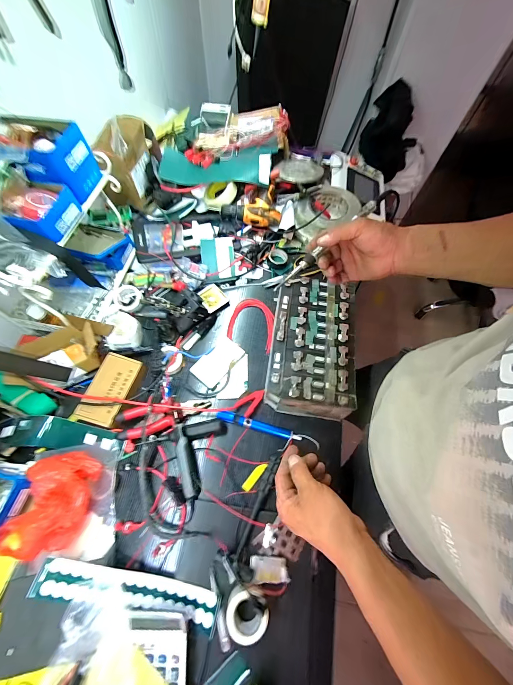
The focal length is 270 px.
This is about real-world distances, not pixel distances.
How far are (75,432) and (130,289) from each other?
0.36 m

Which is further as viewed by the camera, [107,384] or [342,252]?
[107,384]

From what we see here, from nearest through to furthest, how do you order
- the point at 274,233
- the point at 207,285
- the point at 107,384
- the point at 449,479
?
the point at 449,479
the point at 107,384
the point at 207,285
the point at 274,233

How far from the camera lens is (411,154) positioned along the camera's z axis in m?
1.25

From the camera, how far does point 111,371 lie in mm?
595

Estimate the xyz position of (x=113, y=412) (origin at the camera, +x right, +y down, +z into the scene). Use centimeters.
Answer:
(-29.7, 14.6, 55.4)

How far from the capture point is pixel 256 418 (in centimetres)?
59.8

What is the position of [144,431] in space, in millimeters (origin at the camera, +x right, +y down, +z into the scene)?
(-229, 183, 546)

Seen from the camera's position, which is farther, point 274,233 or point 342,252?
point 274,233

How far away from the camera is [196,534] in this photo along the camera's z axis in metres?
0.49

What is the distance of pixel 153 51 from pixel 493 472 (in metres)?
1.64

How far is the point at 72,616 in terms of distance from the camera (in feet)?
1.25

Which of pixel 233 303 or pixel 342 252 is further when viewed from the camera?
pixel 233 303

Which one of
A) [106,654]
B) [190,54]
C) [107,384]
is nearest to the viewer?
[106,654]

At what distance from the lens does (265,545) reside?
484 millimetres

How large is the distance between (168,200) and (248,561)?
0.97 metres

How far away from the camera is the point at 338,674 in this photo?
1035 mm

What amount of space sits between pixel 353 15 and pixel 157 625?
228.5 centimetres

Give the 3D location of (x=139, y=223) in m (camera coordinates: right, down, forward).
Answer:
(-0.344, -0.351, 0.786)

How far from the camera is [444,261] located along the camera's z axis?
37.5 centimetres

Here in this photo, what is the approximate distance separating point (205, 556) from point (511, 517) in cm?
49.2

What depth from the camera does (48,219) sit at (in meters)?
0.47

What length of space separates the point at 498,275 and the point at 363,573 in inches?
15.53
